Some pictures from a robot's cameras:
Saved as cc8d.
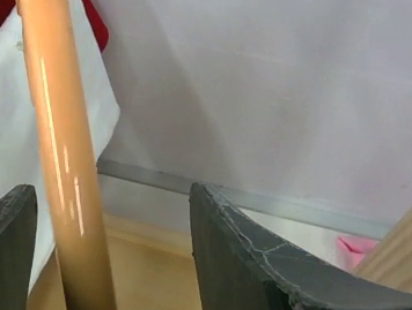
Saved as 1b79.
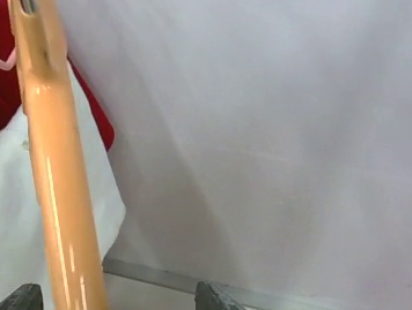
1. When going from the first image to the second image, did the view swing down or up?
Up.
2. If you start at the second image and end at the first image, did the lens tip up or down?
Down.
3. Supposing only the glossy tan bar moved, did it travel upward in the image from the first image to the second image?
No.
